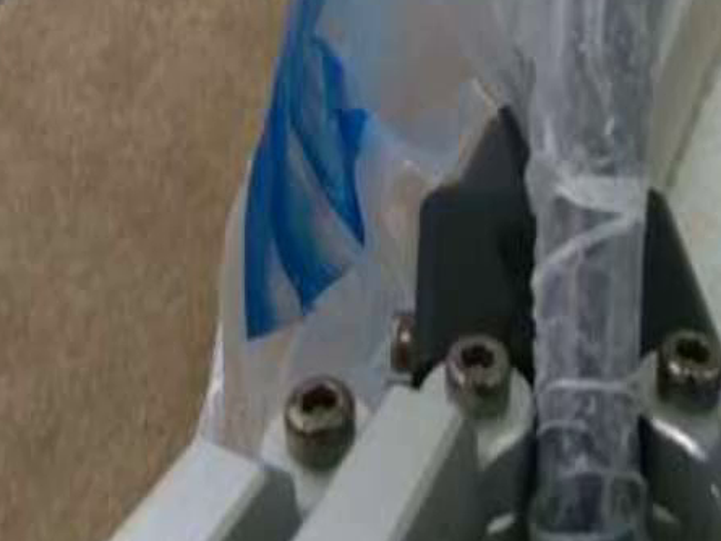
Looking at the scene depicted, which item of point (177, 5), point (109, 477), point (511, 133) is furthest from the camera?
point (177, 5)

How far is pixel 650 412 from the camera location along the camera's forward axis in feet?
0.300

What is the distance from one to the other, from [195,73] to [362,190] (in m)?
0.324

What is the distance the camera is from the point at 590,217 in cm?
9.5

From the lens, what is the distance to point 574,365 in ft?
0.304

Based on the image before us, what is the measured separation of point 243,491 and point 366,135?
0.232 ft

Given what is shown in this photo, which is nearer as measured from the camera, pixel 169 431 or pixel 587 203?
pixel 587 203

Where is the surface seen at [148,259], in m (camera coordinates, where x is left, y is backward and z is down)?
(0.105, -0.415, -0.005)

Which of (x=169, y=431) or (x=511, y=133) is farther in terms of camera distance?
(x=169, y=431)

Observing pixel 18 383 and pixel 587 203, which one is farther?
pixel 18 383

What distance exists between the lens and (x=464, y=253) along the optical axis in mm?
111

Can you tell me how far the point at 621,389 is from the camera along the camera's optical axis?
0.296 feet

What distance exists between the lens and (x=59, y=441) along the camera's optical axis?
0.387m

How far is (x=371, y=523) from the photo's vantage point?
0.076 m

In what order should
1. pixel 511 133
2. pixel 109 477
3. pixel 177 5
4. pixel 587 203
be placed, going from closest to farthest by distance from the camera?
1. pixel 587 203
2. pixel 511 133
3. pixel 109 477
4. pixel 177 5

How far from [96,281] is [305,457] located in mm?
341

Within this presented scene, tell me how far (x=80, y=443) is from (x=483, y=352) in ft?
1.068

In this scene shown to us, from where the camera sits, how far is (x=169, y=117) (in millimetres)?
442

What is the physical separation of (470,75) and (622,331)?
0.164 feet

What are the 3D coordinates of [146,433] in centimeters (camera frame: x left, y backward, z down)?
(9.7, -38.8, 5.6)

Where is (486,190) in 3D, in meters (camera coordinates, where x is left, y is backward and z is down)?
(-0.019, -0.117, -0.009)

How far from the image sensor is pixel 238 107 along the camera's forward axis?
444 millimetres
